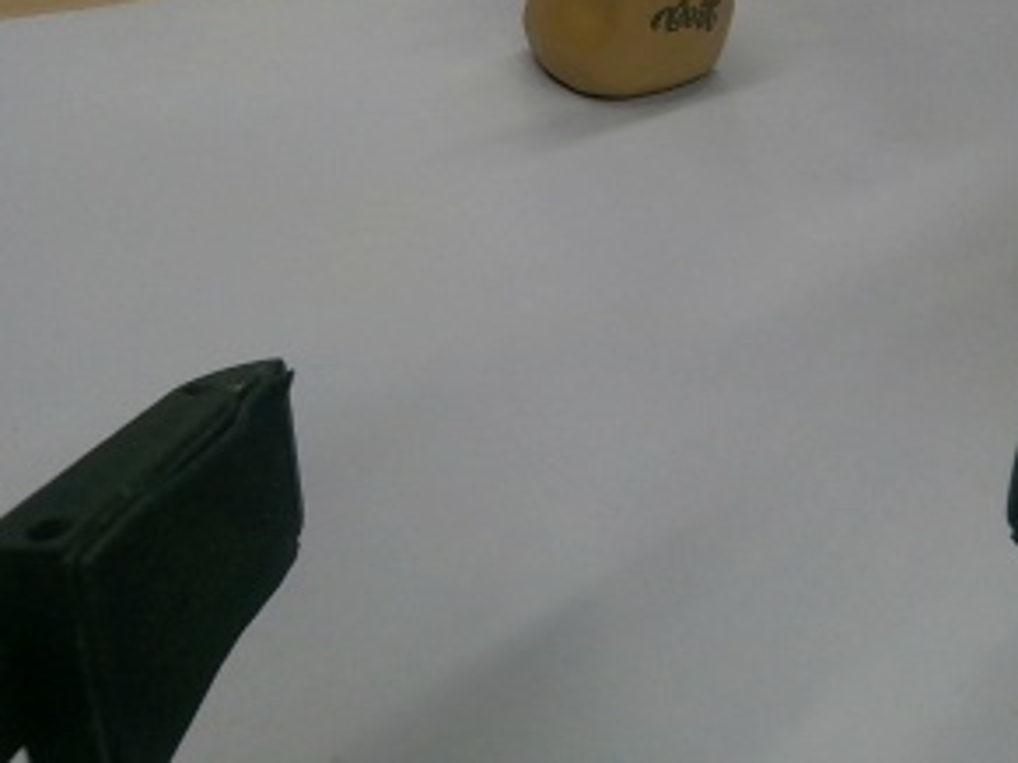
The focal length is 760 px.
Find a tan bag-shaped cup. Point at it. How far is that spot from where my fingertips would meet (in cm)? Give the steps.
Where the fingertips would meet: pixel (639, 393), depth: about 11.4 cm
Tan bag-shaped cup: pixel (627, 19), depth: about 27.8 cm
Ahead = object depth - fingertip depth = 27.8 - 11.4 = 16.4 cm
Right of the fingertips: about 1.0 cm
Down from the fingertips: about -12.7 cm
Straight-line distance = sqrt(ahead^2 + right^2 + down^2) = sqrt(16.4^2 + 1.0^2 + (-12.7)^2) = 20.8 cm
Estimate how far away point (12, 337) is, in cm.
19.1
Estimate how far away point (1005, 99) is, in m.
0.34
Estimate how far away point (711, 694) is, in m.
0.14
